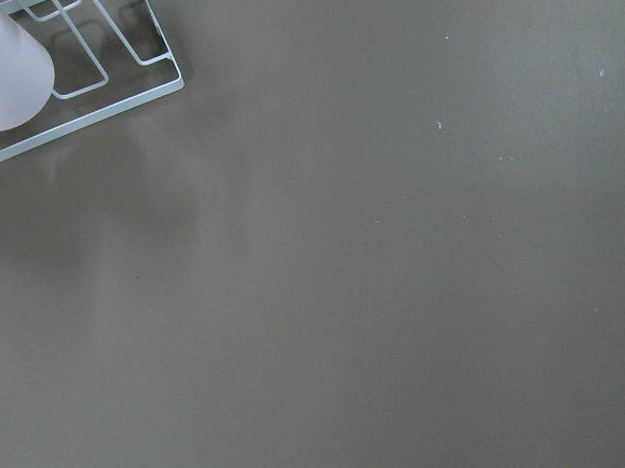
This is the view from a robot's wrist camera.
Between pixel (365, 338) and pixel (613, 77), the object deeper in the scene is pixel (613, 77).
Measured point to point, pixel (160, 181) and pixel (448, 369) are 28.4 cm apart.
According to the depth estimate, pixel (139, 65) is 44.1 cm from the camera.
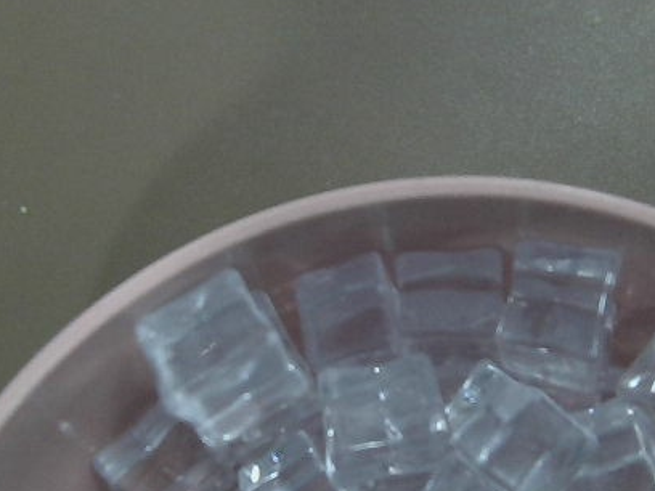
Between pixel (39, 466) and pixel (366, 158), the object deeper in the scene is pixel (366, 158).
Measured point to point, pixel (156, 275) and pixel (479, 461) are 7.8 cm apart.
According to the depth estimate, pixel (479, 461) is 15.2 cm from the camera.
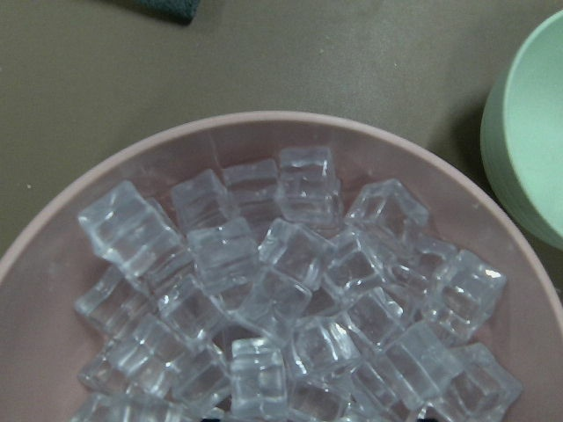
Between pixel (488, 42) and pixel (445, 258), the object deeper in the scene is pixel (488, 42).
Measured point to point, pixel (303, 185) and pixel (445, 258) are 6.4 cm apart.
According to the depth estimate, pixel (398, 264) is 16.7 cm from the camera.
